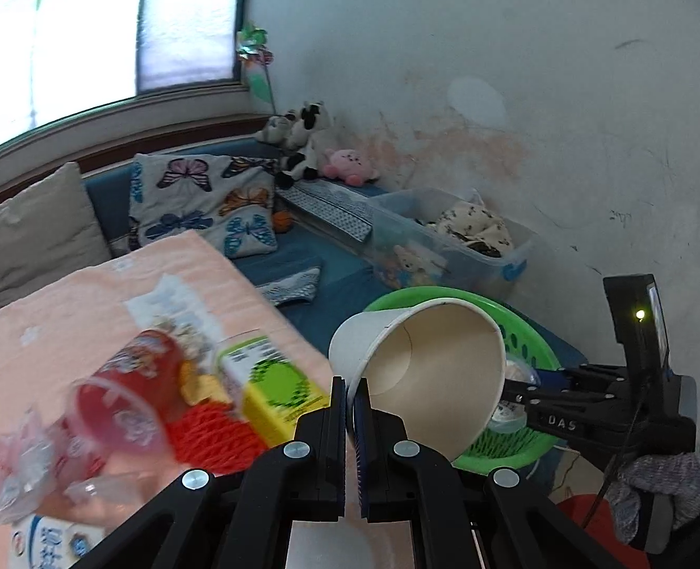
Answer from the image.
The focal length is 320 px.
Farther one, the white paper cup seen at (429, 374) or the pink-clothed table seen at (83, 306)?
the pink-clothed table
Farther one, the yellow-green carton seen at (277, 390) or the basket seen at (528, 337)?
the basket
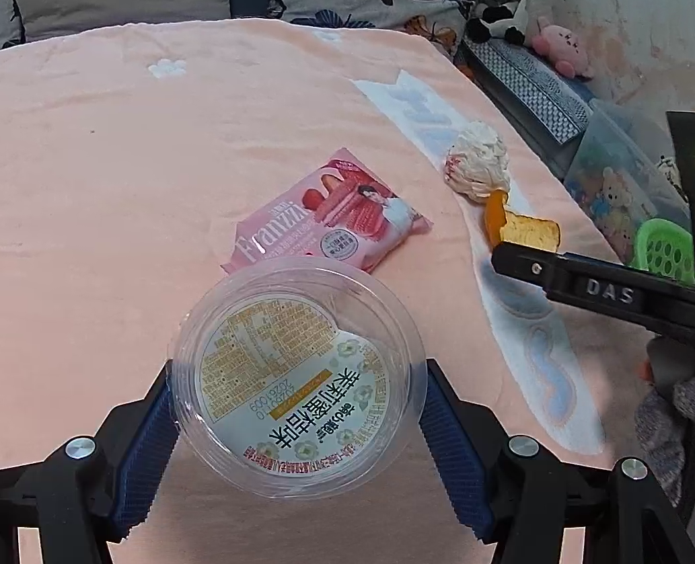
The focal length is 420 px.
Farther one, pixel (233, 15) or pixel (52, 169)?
pixel (233, 15)
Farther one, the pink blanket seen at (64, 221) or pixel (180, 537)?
the pink blanket seen at (64, 221)
